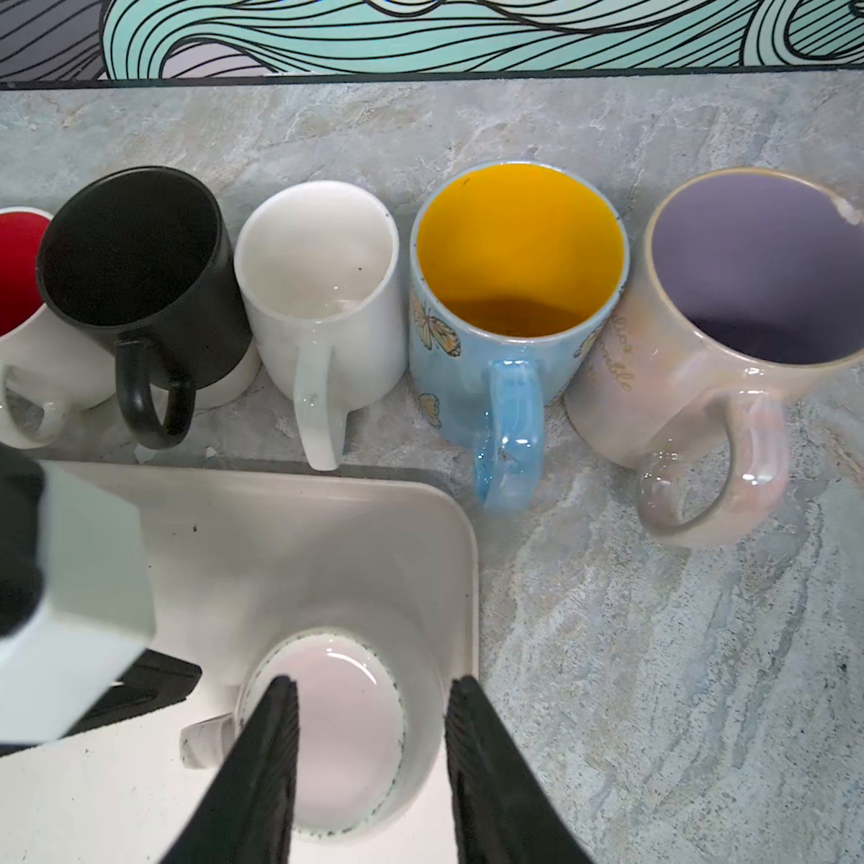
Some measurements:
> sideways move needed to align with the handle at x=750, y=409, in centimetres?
right: 13.7 cm
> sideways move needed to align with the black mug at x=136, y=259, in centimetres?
left: 12.7 cm
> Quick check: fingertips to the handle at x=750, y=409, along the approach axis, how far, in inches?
3.7 in
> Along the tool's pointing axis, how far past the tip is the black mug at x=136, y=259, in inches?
8.7 in
